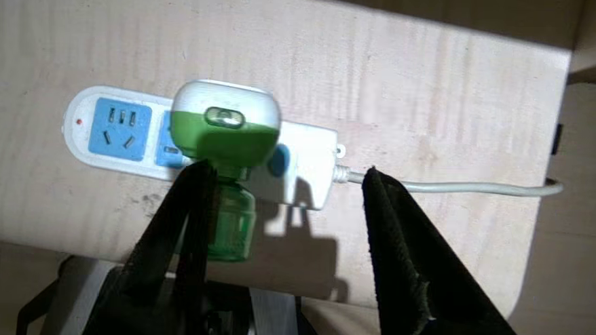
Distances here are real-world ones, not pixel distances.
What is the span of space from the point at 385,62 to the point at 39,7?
0.234 meters

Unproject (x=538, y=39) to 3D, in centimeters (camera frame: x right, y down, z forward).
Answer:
(16.1, -8.6, 32.1)

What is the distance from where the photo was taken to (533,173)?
0.313 m

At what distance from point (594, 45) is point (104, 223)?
0.339m

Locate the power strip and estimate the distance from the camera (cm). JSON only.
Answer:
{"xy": [115, 129], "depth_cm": 27.8}

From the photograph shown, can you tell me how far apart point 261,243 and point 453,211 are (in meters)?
0.132

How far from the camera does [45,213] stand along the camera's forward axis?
27.9 cm

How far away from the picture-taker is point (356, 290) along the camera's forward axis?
0.301 meters

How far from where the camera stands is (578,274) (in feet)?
3.440

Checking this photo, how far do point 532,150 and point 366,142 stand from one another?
4.41 inches

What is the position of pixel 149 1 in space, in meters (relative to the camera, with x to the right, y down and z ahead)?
(-0.099, -0.110, 0.290)

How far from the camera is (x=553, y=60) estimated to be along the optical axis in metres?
0.320

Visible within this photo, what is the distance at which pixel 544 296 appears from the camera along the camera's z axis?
1.042 metres

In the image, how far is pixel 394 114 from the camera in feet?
1.011

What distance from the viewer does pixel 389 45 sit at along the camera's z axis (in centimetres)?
31.0
